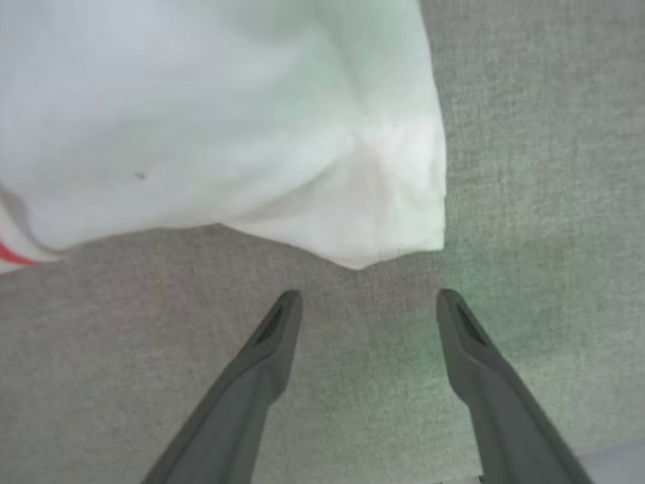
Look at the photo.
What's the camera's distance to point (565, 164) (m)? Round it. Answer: About 0.09 meters from the camera.
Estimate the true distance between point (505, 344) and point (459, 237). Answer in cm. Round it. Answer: I get 4 centimeters.
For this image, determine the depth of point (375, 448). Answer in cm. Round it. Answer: About 12 centimeters.
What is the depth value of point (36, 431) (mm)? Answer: Roughly 126 millimeters from the viewpoint.
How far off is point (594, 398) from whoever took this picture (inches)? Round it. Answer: About 5 inches from the camera.
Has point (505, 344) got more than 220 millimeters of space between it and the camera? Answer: No
